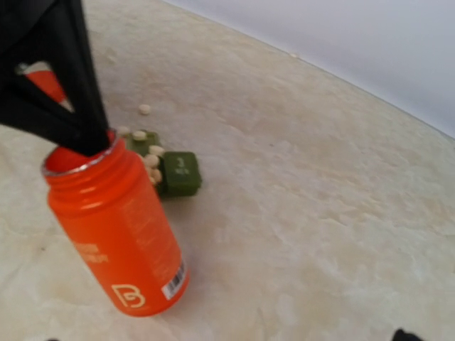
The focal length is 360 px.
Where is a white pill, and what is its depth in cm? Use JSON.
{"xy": [157, 150], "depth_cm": 30.8}
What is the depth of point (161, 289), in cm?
19.4
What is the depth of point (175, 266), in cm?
20.4
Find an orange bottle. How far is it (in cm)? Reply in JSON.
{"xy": [104, 202], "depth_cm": 15.7}
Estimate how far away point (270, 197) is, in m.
0.332
